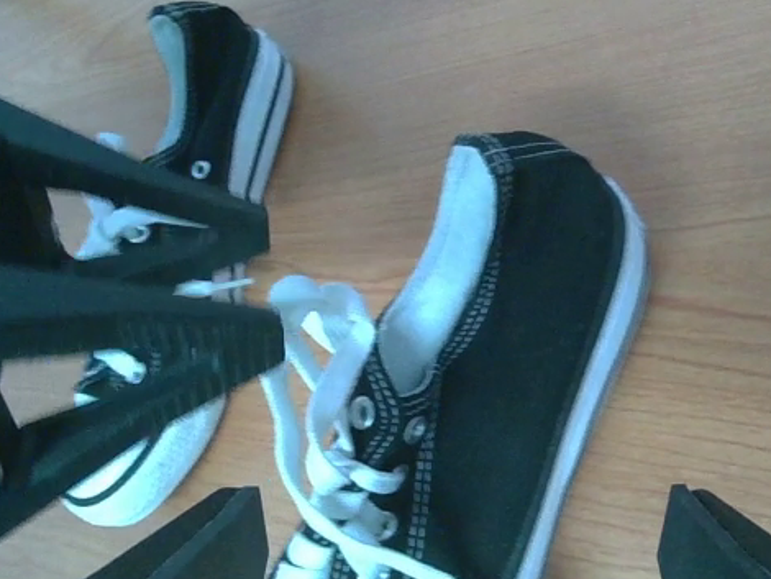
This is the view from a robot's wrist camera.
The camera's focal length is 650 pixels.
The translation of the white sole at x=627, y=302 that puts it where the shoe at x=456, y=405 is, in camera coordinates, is 5.3 centimeters to the left, 3.4 centimeters down and 0.9 centimeters forward.
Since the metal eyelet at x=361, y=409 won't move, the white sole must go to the left in the image to meet it.
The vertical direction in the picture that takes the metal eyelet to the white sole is up.
